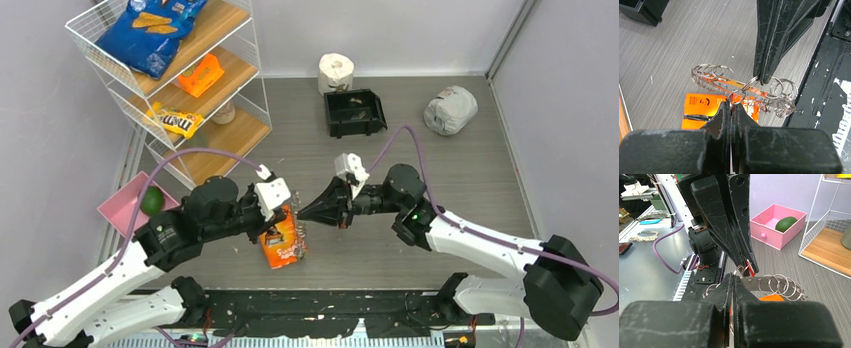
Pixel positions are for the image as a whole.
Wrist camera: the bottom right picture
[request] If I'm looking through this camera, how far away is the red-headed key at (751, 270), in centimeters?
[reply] 17.4 centimeters
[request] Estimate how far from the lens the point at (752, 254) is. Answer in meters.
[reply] 0.170 meters
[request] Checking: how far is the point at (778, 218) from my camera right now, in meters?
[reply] 0.636 meters
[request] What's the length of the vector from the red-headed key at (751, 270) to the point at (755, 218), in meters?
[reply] 0.431 meters
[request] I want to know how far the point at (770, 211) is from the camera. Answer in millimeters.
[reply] 612 millimeters
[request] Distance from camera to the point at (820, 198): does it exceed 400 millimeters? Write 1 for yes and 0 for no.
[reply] 1
